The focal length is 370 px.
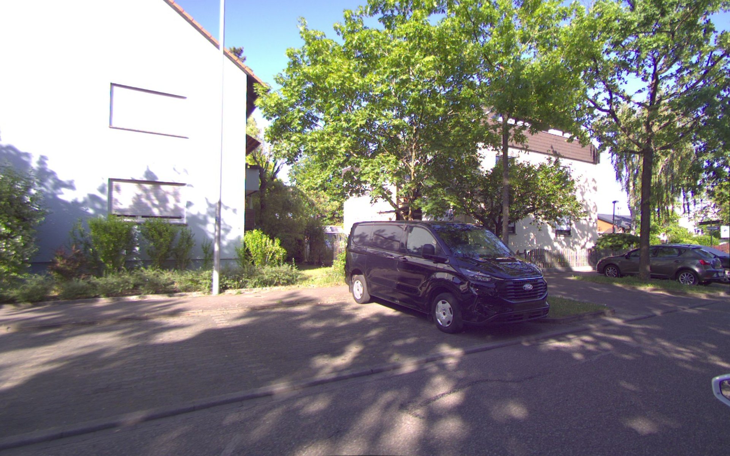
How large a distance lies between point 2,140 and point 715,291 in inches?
817

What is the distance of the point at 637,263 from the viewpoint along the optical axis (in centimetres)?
1309

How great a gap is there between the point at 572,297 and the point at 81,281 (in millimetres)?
11725

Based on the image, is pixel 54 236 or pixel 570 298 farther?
pixel 54 236

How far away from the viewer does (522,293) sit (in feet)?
20.6

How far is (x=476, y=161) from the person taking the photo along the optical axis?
626 inches

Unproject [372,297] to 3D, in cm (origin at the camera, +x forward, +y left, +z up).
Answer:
(955, -13, -165)

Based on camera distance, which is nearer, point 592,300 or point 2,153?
point 592,300

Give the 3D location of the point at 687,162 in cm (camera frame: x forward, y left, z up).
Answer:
(2046, -1749, 362)

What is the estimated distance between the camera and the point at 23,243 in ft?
29.6

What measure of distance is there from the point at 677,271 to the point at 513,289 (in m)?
11.2

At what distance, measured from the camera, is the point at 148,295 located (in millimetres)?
9038

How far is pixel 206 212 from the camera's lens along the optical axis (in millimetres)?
12481

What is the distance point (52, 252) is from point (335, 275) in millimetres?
7247

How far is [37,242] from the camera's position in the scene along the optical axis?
10.3 m

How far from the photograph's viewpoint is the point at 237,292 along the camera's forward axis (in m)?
9.70

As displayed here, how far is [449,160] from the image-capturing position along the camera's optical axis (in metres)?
14.8

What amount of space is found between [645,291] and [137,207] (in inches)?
610

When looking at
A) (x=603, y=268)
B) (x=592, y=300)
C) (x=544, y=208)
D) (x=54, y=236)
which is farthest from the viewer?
(x=544, y=208)

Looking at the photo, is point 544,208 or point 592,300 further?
point 544,208

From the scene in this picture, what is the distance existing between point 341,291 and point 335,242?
37.4ft

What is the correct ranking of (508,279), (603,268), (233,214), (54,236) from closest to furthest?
(508,279) < (54,236) < (233,214) < (603,268)

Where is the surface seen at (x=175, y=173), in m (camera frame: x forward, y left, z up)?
(12.00, 6.16, 1.77)
